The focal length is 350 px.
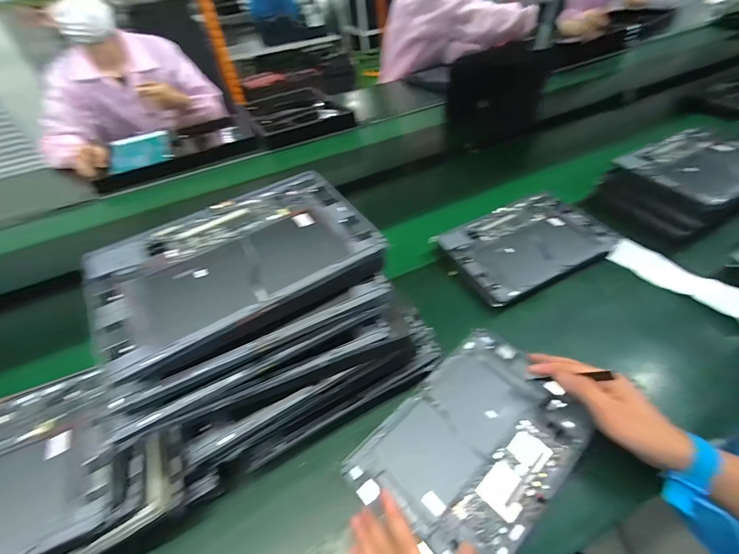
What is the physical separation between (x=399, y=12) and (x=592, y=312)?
1289 mm

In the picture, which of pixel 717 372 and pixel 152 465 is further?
pixel 717 372

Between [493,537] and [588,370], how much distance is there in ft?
0.62

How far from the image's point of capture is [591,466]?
348mm

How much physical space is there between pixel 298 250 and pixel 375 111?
2.01 m

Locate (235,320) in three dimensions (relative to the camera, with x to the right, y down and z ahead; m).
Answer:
(-0.114, 0.037, 0.296)

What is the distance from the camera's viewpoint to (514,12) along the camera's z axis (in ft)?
3.59

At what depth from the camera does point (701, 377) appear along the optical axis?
1.540ft

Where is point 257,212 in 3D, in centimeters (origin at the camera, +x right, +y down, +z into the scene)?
(-12.5, -7.2, 38.6)

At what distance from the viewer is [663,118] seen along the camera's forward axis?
1.03 meters

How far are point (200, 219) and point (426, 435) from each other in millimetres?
351

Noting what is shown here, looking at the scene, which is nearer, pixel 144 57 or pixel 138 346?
pixel 138 346

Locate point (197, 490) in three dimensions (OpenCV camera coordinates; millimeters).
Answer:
(-174, 217, 351)

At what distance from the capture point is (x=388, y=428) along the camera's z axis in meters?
0.40

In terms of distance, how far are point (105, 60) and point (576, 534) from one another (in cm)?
156.4

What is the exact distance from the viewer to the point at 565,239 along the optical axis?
1.896ft

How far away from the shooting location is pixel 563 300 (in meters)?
0.55

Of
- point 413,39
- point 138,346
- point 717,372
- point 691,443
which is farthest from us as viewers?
point 413,39

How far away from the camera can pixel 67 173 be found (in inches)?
42.41

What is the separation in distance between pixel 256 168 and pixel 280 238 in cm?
74.8

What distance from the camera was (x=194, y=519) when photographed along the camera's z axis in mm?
368

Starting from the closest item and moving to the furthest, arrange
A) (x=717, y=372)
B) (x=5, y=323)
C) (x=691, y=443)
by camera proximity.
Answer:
(x=691, y=443) → (x=717, y=372) → (x=5, y=323)

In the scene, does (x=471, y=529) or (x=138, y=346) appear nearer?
(x=138, y=346)
